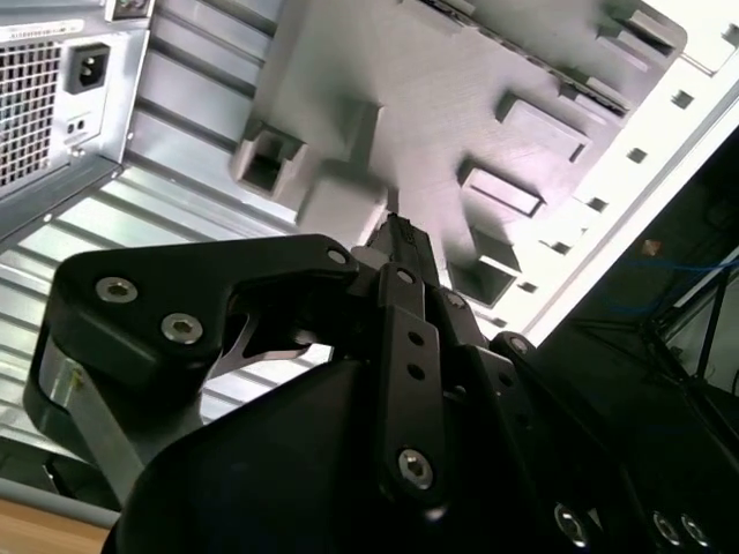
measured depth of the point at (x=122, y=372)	2.8 in
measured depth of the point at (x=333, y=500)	2.5 in
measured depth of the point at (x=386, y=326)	3.8 in
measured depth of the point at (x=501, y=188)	11.8 in
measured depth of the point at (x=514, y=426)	3.2 in
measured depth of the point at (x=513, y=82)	10.8 in
